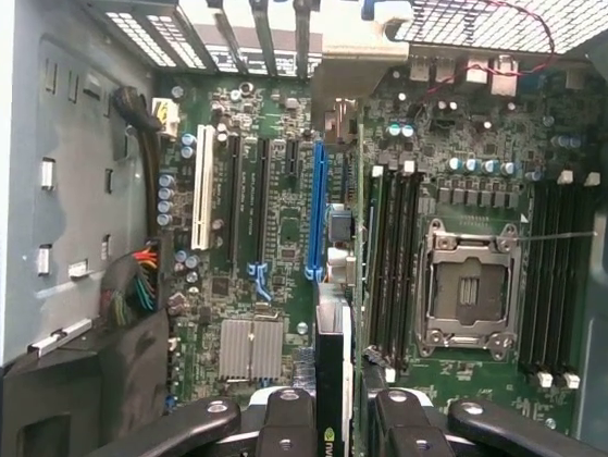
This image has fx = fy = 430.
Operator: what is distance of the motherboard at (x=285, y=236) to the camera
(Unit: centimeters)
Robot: The motherboard at (x=285, y=236) sits about 31 cm away.
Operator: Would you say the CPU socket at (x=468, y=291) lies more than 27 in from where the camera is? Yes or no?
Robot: No
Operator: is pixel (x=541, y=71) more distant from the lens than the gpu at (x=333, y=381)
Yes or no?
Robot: Yes
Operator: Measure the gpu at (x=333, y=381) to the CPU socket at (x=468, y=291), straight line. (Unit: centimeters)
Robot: I'd say 22 cm.
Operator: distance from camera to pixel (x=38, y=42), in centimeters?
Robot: Somewhere near 18 cm.
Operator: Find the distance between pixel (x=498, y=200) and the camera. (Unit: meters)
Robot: That's 0.30 m.
